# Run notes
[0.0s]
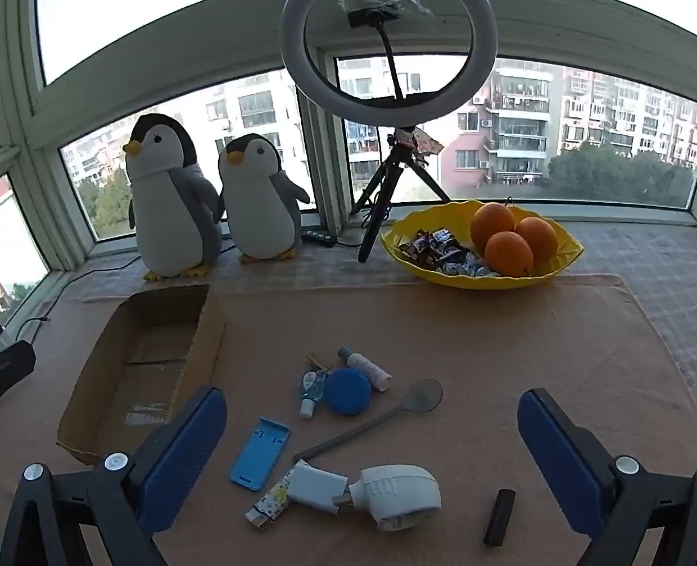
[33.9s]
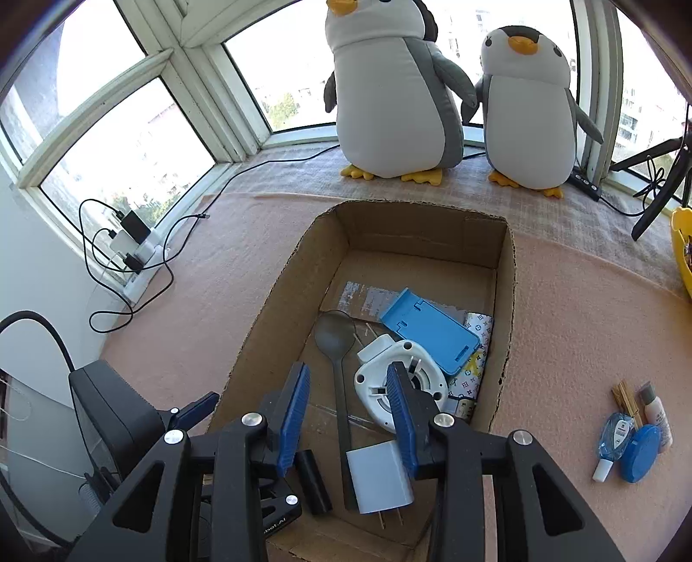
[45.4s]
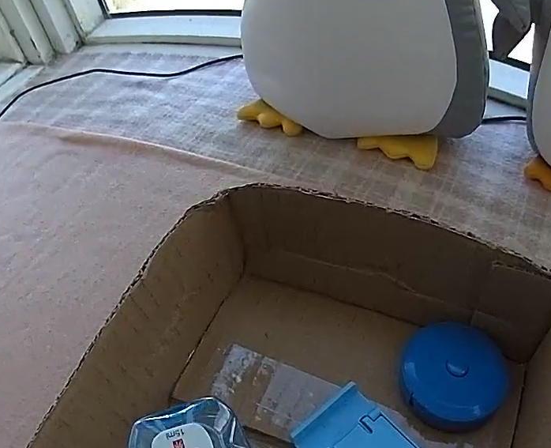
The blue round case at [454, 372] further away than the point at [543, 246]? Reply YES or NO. NO
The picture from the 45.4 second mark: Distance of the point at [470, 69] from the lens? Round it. Around 0.29 m
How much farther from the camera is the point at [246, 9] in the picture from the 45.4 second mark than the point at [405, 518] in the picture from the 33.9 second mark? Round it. 0.19 m
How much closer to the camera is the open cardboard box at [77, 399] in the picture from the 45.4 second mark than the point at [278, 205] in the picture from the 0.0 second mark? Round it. 0.38 m
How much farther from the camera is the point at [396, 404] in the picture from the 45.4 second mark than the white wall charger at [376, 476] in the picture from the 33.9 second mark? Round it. 0.06 m
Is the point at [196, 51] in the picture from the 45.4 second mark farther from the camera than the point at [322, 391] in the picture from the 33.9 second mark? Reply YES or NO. YES
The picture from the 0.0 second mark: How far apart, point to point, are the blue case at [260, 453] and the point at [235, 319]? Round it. Around 0.22 m
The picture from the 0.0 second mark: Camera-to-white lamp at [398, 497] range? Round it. Around 0.22 m
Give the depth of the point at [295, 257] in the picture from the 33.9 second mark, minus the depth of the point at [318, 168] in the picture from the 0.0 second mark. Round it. -0.34 m
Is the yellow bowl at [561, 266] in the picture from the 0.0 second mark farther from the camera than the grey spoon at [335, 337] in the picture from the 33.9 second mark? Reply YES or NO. YES
